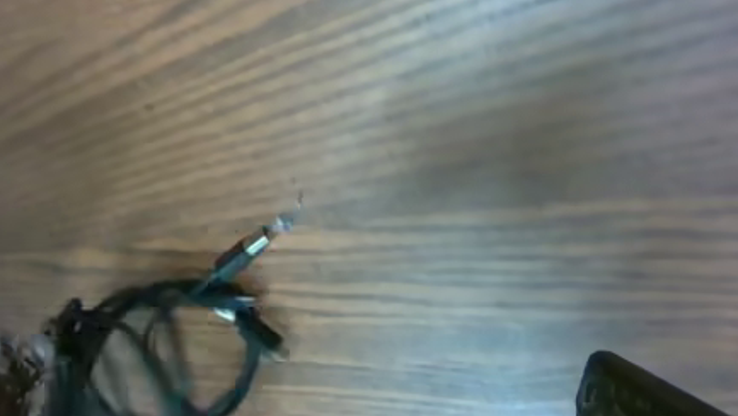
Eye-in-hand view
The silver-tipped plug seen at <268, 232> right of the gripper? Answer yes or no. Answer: no
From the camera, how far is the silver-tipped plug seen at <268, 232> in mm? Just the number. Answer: 279
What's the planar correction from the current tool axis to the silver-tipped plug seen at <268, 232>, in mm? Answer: 23 to the left, then 71 down
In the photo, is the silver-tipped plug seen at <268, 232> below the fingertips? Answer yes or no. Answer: no
